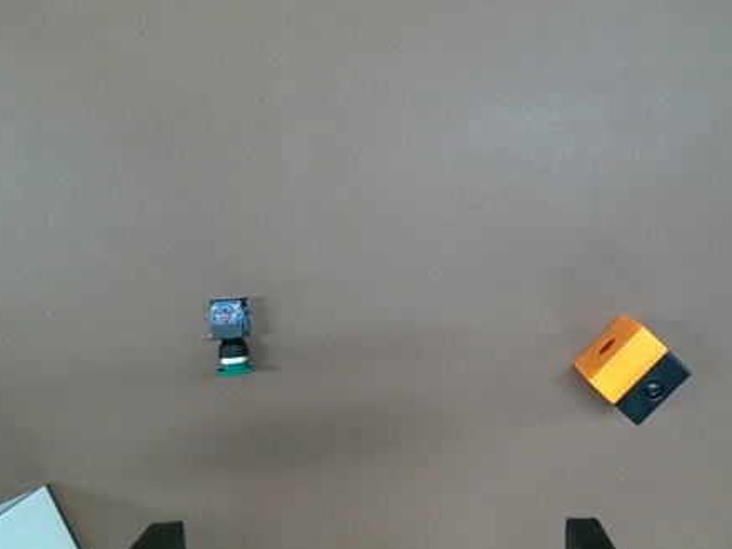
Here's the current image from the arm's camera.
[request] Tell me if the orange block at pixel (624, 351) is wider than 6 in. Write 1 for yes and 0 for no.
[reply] 0
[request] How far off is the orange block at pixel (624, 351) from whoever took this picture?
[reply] 0.589 m
